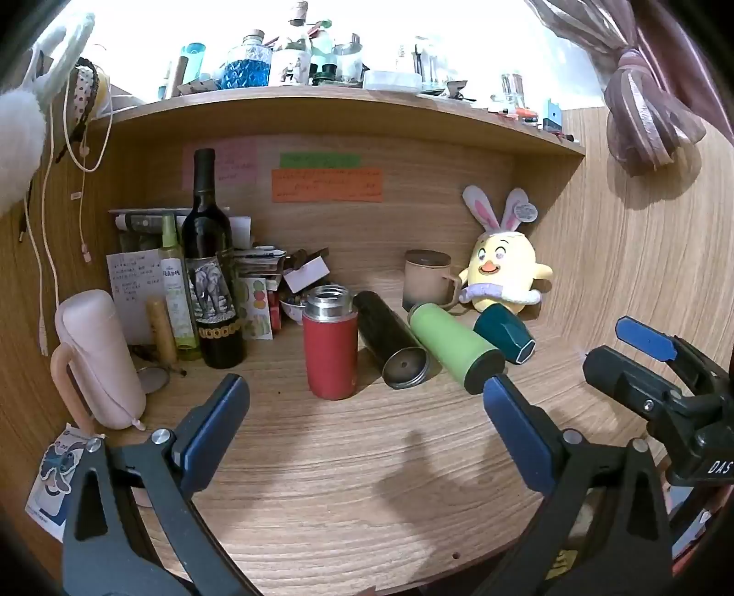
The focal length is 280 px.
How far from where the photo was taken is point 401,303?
0.58 meters

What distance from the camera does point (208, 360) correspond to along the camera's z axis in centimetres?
35.0

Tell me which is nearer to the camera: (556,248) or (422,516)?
(422,516)

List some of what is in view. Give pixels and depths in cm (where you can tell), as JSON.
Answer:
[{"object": "teal cup", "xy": [504, 332], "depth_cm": 38.6}, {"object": "lidded beige mug", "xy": [426, 279], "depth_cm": 50.8}, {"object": "pink case", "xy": [98, 357]}, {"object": "yellow plush chick", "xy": [502, 270], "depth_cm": 48.8}, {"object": "green cup", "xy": [452, 346], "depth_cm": 34.9}, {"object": "red cup", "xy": [330, 344], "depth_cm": 29.0}]

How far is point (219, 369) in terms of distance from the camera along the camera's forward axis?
0.36 meters

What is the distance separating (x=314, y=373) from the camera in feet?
1.01

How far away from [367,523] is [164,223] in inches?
16.18

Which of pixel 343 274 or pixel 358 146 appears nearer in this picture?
pixel 358 146

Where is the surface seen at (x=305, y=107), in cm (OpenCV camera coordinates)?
(-7.6, -23.3, 28.2)

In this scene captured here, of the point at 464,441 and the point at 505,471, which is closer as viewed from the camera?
the point at 505,471

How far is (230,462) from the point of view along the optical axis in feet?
0.71

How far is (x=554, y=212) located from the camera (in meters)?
0.46

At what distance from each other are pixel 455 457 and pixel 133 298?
466mm

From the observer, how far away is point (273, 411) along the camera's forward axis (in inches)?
11.57

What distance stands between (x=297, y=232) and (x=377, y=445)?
0.40 meters

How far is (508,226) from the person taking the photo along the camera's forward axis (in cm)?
53.0

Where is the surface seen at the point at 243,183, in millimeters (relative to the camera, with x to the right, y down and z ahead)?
(-226, -208, 449)

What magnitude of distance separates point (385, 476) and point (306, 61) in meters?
0.47
